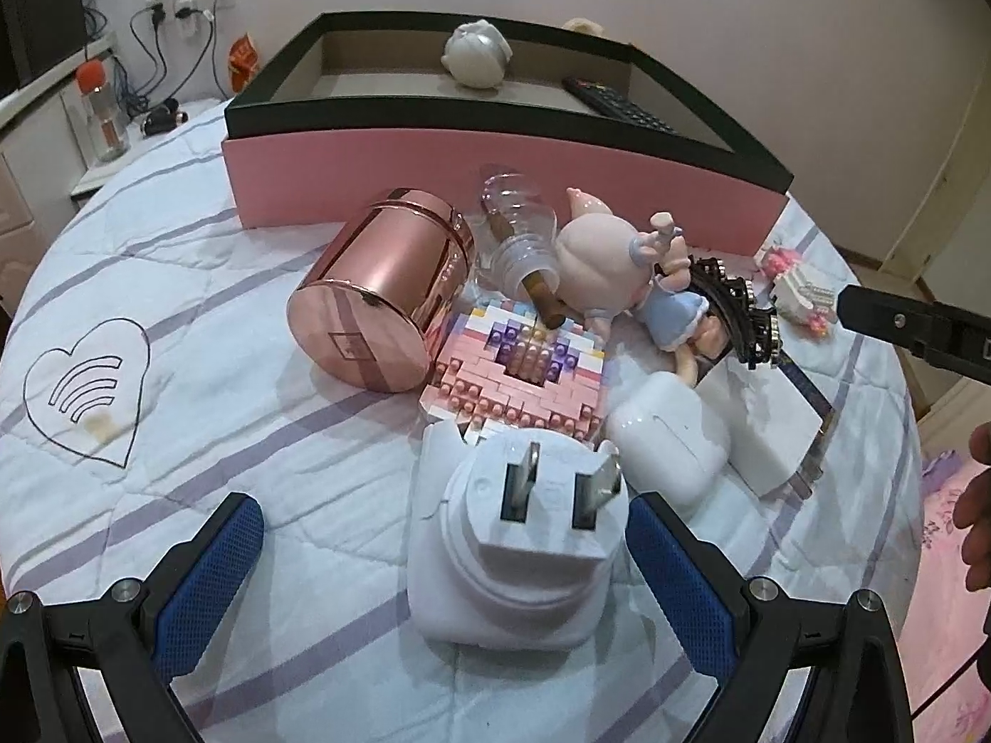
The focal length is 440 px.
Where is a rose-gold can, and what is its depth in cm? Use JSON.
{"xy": [369, 314], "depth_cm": 11.3}
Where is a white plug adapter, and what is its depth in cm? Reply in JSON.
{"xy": [520, 519], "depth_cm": 6.9}
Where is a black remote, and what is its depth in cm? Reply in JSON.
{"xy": [599, 96], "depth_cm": 28.5}
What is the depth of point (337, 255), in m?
0.118
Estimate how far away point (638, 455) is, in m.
0.116
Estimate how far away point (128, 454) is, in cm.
11.5
